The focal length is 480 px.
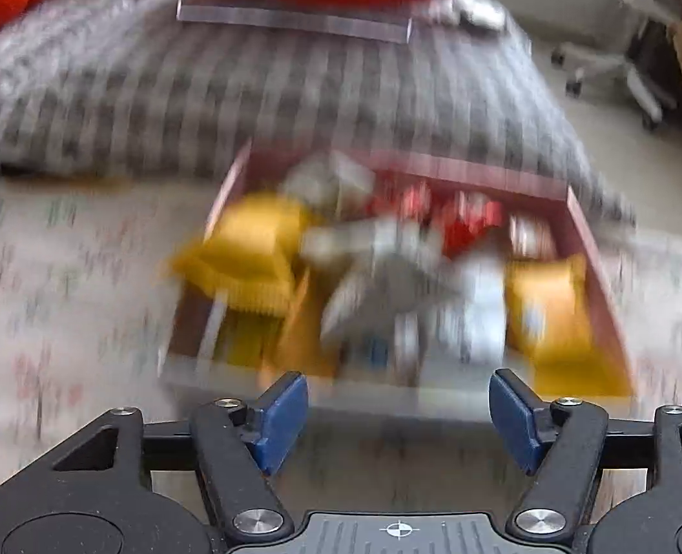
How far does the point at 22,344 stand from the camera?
9.95 inches

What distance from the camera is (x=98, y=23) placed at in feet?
1.60

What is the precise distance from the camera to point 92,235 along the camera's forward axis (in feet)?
1.05

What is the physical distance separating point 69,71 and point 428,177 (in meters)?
0.33

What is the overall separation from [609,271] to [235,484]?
1.251 ft

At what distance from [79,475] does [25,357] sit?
234 mm

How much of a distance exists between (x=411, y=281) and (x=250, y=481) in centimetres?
16.4

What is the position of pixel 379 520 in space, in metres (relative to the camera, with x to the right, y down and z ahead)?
(0.005, 0.035, 0.062)

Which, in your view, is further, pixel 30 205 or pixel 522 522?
pixel 30 205

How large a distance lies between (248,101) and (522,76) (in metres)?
0.30

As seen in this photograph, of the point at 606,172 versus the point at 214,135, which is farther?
the point at 606,172

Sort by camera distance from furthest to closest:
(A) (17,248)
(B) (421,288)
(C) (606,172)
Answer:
(C) (606,172) > (A) (17,248) > (B) (421,288)

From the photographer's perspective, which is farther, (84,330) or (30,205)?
(30,205)

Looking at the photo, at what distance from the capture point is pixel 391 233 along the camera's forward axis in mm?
231

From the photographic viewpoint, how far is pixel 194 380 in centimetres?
21.7

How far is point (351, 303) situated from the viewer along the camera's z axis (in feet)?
0.73

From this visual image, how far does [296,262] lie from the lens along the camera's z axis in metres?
0.26

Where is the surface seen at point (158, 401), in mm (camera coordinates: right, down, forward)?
(-102, 68, 248)

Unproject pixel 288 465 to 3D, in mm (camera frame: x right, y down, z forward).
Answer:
(-29, 97, 236)

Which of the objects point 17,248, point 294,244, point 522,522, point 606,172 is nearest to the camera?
point 522,522

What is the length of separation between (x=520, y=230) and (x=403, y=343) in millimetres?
150

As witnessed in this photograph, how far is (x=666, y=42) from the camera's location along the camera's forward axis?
1395 mm

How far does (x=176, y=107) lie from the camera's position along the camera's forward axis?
1.148 ft
